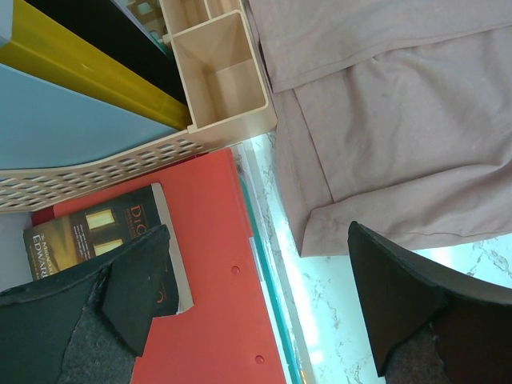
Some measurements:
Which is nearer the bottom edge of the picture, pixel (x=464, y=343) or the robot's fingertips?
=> Pixel (x=464, y=343)
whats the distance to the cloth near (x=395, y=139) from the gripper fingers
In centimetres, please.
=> 22.2 centimetres
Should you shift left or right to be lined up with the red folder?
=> Left
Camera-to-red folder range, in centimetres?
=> 30.5 centimetres
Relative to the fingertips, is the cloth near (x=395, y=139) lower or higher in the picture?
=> Higher
